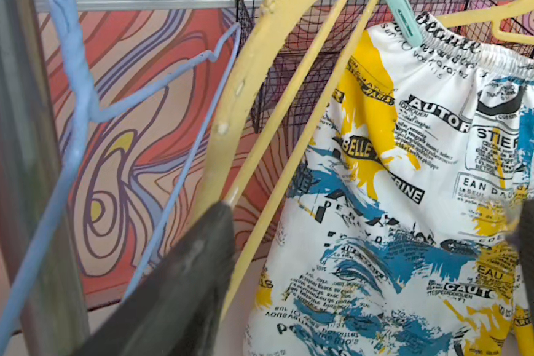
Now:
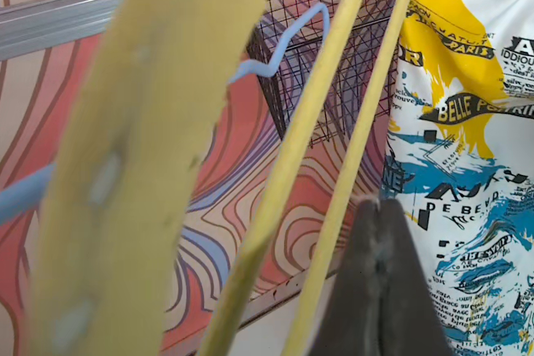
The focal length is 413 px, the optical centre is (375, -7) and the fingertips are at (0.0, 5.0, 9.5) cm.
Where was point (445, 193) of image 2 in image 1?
[339, 197]
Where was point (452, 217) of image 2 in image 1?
[342, 215]
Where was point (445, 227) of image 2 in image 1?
[335, 221]
